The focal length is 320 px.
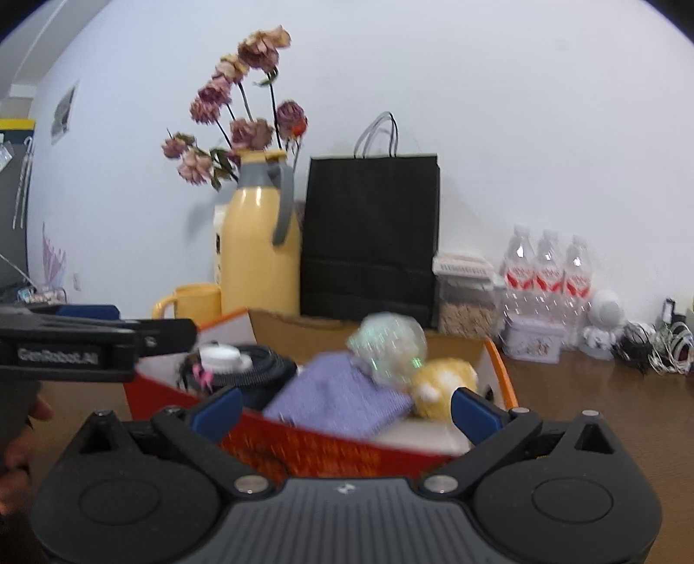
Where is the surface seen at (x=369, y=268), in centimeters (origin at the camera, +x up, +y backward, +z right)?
(7.9, -57.5, 3.8)

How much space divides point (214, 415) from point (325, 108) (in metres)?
0.733

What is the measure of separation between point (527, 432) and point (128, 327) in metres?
0.158

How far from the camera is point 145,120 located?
824mm

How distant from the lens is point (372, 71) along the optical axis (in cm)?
57.6

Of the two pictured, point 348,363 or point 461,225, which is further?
point 461,225

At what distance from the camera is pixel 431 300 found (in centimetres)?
54.5

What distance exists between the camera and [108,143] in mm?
917

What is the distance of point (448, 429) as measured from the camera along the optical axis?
225 mm

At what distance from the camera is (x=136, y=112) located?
2.732 feet

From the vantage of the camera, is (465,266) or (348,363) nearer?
(348,363)

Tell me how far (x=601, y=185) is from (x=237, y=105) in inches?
35.43

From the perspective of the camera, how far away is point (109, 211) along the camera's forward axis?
97.6 centimetres

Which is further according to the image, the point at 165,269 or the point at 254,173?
the point at 165,269

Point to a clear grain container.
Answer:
(466, 299)

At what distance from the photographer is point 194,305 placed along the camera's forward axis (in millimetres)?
514

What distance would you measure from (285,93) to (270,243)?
47.0 cm

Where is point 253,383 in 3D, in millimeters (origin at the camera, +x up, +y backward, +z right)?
(-66, -289, -88)
